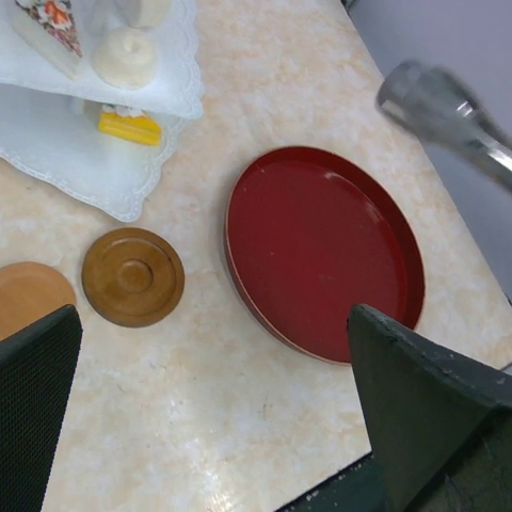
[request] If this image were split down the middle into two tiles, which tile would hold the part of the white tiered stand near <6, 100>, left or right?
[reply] Left
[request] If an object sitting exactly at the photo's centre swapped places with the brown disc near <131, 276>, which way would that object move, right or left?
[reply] Left
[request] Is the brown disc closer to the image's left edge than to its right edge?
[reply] Yes
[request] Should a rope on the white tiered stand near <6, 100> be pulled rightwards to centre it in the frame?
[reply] Yes
